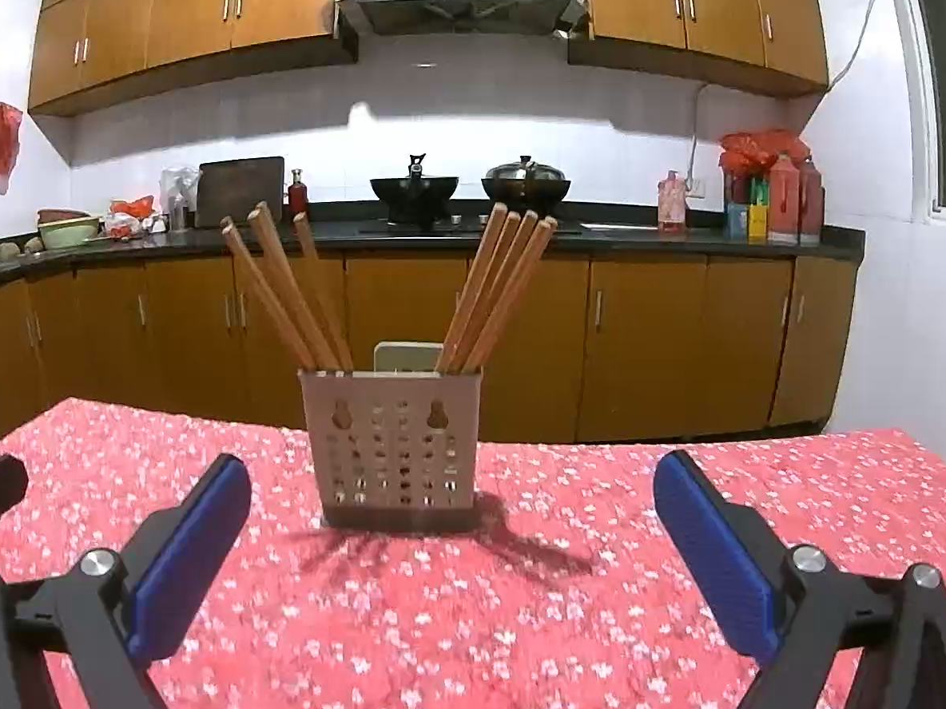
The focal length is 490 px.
Query: Width of the perforated holder at (395, 437) please.
Result: 12.6 centimetres
Query: The wooden stick at (253, 272) to the perforated holder at (395, 437), how far?
Result: 15.7 centimetres
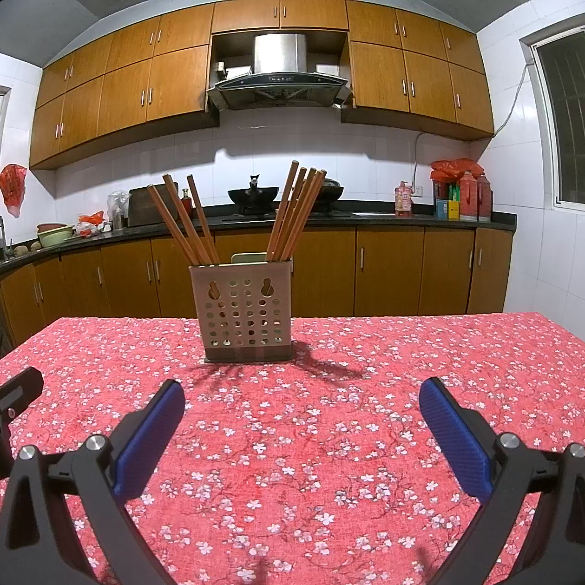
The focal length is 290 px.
Query: The chopstick at (279, 219) to the perforated holder at (243, 303), how far?
Result: 12.2 centimetres
